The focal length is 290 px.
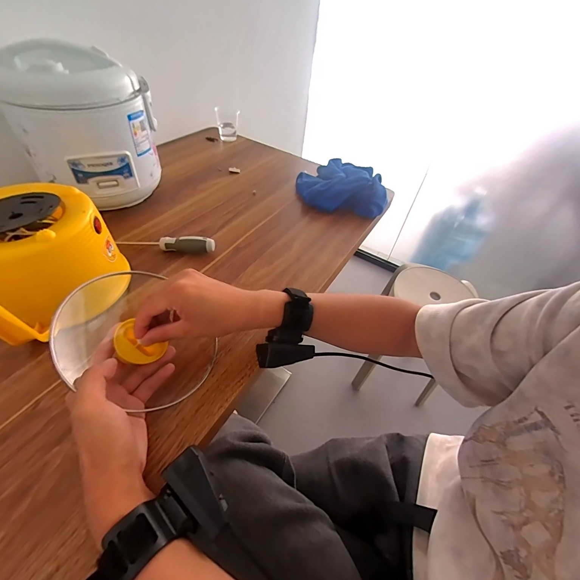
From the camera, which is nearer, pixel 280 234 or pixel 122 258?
pixel 122 258

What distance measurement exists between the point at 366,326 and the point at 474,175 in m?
1.20

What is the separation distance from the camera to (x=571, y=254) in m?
1.22

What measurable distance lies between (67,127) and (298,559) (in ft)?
2.15

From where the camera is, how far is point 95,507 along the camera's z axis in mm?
219

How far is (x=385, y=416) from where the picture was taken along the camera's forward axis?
45.08 inches

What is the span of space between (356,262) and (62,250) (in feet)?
4.77

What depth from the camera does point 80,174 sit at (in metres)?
0.48

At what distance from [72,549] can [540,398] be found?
16.15 inches

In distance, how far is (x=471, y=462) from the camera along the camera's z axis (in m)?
0.31

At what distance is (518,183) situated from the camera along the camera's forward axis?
47.38 inches

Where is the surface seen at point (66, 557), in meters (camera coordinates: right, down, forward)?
(-0.183, 0.219, 0.235)

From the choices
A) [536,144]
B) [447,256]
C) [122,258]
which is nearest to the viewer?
[122,258]

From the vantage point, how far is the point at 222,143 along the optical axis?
0.85m

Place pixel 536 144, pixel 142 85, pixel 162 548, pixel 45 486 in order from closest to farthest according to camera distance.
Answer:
pixel 162 548 → pixel 45 486 → pixel 142 85 → pixel 536 144

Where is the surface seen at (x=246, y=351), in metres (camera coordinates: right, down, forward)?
(-0.057, 0.081, 0.377)

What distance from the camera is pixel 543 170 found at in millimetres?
1107

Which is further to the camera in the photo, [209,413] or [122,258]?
[122,258]

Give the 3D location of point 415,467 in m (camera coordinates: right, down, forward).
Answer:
(0.176, 0.248, 0.401)

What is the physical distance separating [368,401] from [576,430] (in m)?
0.99

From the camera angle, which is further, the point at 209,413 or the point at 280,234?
the point at 280,234

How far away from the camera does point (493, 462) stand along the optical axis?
0.938 ft

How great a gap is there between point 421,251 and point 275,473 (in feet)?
4.38
